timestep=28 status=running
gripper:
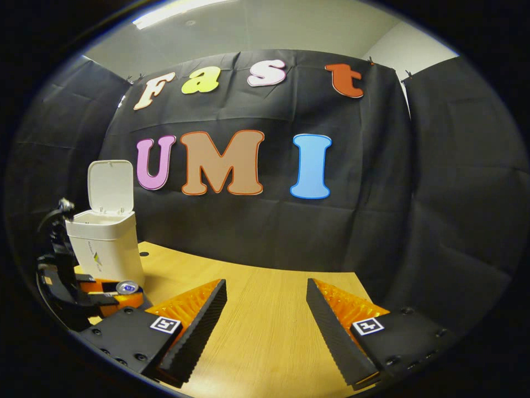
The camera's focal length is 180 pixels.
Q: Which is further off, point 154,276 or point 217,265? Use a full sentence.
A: Between point 154,276 and point 217,265, the one lying at greater depth is point 217,265.
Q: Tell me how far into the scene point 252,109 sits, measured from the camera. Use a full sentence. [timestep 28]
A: Point 252,109 has a depth from the camera of 65.6cm.
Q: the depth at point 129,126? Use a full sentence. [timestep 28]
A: The camera sees point 129,126 at a depth of 76.8cm.
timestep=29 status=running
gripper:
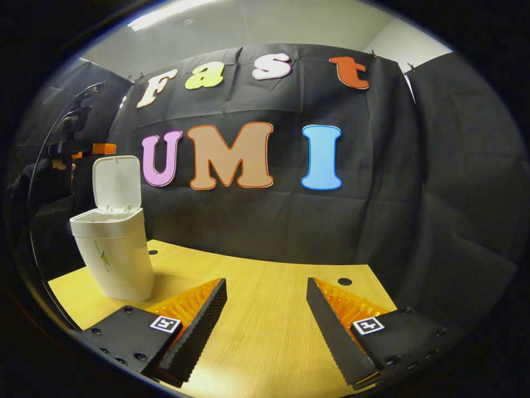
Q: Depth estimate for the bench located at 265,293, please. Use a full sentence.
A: From where the picture was taken, the bench located at 265,293 is about 47.4cm away.
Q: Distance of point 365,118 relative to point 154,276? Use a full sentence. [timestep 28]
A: The straight-line distance between point 154,276 and point 365,118 is 106.0cm.
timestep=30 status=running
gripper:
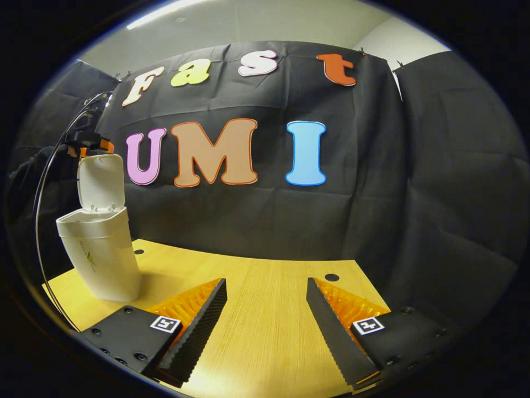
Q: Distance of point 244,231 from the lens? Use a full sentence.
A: Point 244,231 has a depth from the camera of 69.4cm.
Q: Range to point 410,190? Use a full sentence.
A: The distance between the lens and point 410,190 is 59.6cm.
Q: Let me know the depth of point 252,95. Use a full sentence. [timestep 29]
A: The distance between the camera and point 252,95 comes out to 64.0cm.
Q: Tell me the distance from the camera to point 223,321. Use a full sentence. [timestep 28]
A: Along the camera's viewing axis, point 223,321 is 35.5cm out.
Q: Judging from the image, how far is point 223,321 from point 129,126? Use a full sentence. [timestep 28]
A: The segment joining point 223,321 and point 129,126 has a length of 116.8cm.
